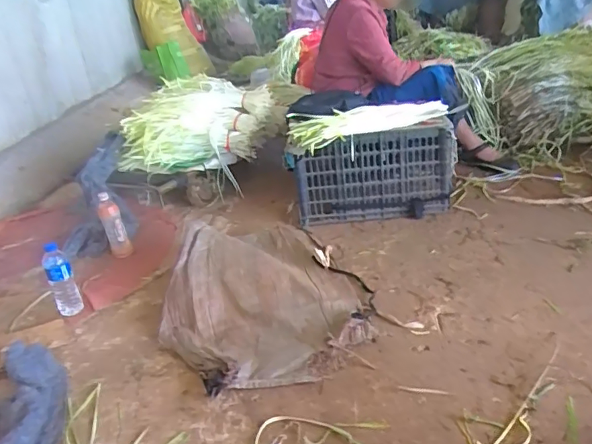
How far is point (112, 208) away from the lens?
1617mm

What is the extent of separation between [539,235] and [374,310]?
58.9 cm

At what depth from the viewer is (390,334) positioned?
3.863 feet

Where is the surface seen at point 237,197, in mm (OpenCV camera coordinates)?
(-232, -98, 2013)

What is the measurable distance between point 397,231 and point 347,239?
6.75 inches

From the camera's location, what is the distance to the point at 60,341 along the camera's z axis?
129.9cm

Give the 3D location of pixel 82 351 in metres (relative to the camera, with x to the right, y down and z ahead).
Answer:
(-0.536, 0.325, 1.264)

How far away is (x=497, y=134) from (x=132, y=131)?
56.60 inches

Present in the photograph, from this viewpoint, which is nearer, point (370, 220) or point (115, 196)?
point (370, 220)

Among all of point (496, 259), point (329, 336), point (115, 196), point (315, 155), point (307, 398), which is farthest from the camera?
point (115, 196)

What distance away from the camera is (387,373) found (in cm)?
106.2

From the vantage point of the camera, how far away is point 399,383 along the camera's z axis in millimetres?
1039

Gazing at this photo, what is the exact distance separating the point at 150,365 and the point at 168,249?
61.2 centimetres

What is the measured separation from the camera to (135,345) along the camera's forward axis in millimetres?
1247

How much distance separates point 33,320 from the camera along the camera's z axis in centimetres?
138.8

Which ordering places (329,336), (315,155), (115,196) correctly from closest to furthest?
(329,336), (315,155), (115,196)

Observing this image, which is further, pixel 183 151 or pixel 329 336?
pixel 183 151

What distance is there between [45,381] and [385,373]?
771 millimetres

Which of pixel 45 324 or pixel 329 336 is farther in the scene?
pixel 45 324

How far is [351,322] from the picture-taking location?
1.185 meters

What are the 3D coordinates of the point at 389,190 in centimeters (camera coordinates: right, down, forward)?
(31.4, -10.5, 168.4)

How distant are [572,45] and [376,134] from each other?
1.104 meters

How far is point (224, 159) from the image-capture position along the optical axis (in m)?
1.956
